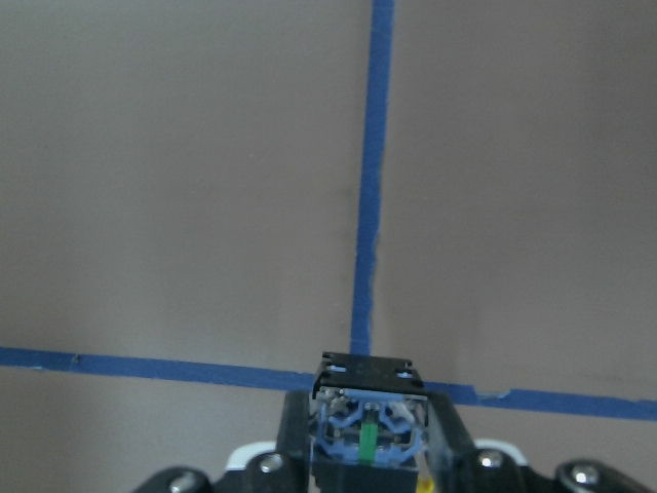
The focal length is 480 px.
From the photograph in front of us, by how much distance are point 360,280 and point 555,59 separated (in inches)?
5.13

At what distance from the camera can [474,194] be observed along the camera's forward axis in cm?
21.5

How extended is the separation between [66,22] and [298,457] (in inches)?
8.73

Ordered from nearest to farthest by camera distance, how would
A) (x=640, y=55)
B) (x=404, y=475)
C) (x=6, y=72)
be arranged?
(x=404, y=475), (x=640, y=55), (x=6, y=72)

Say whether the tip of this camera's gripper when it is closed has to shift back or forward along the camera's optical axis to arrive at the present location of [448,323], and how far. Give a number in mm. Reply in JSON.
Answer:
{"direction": "forward", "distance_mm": 60}

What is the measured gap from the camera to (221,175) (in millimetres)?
223

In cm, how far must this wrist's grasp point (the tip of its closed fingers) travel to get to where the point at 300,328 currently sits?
7.2

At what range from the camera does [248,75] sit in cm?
21.8

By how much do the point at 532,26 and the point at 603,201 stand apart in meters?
0.083

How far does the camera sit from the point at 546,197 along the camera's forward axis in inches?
8.38

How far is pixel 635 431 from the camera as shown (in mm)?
218

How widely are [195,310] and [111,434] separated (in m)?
0.077

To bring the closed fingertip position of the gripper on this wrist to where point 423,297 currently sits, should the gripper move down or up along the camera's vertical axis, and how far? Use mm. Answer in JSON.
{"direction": "up", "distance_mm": 35}

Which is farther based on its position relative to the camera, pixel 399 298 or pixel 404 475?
pixel 399 298

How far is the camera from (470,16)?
0.687 feet

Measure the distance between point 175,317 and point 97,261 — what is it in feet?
0.153

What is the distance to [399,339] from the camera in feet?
0.729

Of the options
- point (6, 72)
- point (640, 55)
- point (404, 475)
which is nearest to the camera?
point (404, 475)

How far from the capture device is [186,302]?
228 millimetres

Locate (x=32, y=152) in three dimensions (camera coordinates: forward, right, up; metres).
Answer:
(0.228, -0.143, 0.046)

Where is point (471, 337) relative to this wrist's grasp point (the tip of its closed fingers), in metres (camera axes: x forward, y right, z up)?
(0.060, 0.053, 0.017)

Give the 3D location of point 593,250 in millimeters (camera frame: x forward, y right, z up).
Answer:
(213, 118, -1)

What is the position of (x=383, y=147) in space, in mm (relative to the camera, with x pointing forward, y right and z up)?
(216, 24, 46)

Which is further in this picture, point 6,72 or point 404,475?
point 6,72

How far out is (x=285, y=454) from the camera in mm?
117

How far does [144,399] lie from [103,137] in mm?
128

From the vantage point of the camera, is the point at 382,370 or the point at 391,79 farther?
the point at 391,79
